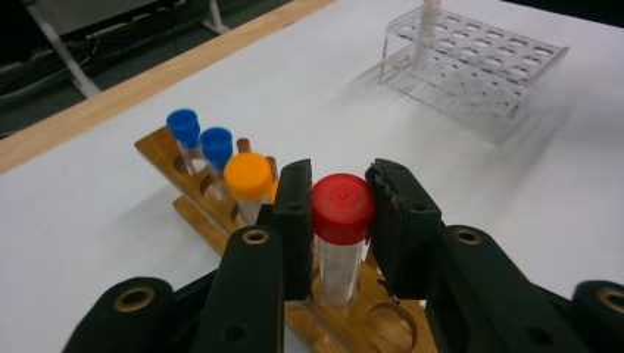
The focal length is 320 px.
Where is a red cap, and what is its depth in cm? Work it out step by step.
Location: (343, 205)
Endpoints: (342, 174), (342, 244)
Size in pixels = 244 - 174 = 70 px
Physical size ≈ 2.0 cm
Depth = focal length * physical size / size in pixels = 320 * 2.0 / 70 = 9.1 cm
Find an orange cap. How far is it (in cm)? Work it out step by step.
Location: (247, 168)
Endpoints: (226, 184), (270, 169)
Size in pixels = sqrt((270 - 226)^2 + (184 - 169)^2) = 46 px
Physical size ≈ 2.0 cm
Depth = focal length * physical size / size in pixels = 320 * 2.0 / 46 = 13.9 cm
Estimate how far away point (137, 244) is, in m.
0.263
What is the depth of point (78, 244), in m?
0.266
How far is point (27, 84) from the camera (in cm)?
152.7
